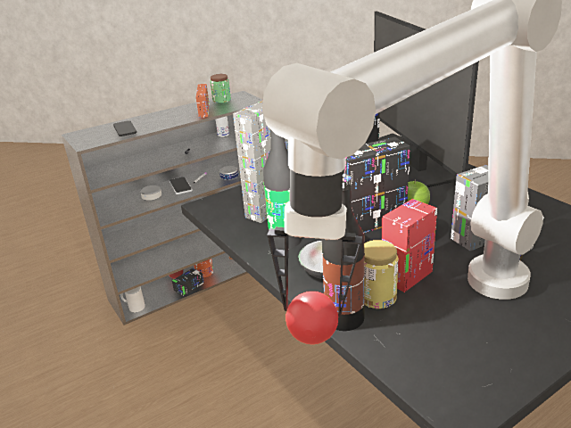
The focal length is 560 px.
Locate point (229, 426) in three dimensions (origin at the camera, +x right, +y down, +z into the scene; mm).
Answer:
(-195, 749, 1995)

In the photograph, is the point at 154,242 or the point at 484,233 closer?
the point at 484,233

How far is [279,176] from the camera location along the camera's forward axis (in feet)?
3.986

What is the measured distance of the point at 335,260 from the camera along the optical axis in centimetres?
97.6

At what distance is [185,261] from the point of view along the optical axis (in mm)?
2604

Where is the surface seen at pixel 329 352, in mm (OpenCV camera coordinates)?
(179, 561, 2273)

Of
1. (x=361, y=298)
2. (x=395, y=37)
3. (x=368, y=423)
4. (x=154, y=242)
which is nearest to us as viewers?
(x=361, y=298)

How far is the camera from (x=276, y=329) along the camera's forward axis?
241.9 centimetres

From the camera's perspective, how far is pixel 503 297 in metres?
1.087

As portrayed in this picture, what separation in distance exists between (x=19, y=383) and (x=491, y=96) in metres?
2.106

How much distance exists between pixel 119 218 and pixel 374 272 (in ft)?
5.000

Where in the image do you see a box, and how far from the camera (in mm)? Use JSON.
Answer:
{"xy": [411, 240], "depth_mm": 1086}

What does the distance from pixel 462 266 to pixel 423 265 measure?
0.357ft

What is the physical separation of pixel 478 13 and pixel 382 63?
0.660 feet

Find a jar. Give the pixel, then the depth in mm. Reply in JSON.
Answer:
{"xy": [380, 274], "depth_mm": 1049}

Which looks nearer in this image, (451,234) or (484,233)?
(484,233)

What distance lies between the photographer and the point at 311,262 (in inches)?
48.58

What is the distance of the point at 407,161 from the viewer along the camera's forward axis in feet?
4.258

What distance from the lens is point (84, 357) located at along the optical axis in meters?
2.360
